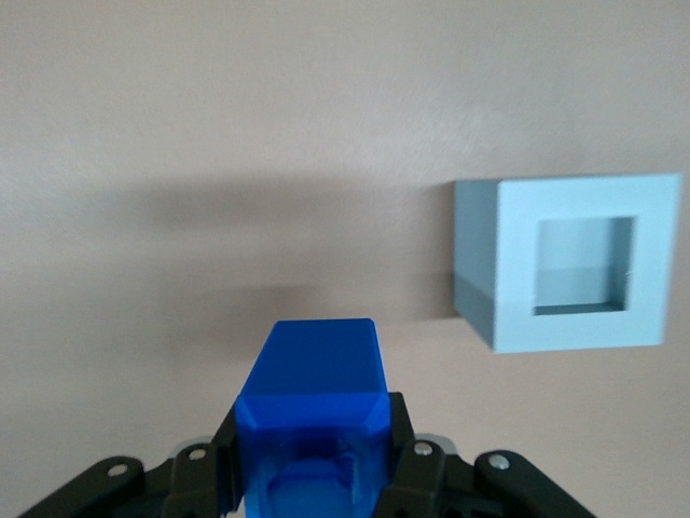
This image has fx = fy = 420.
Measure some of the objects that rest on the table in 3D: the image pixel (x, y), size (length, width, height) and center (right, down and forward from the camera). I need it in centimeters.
1. light blue square block: [562, 262], [9.6, 9.0, 8.2], [12.1, -0.4, 25.1] cm

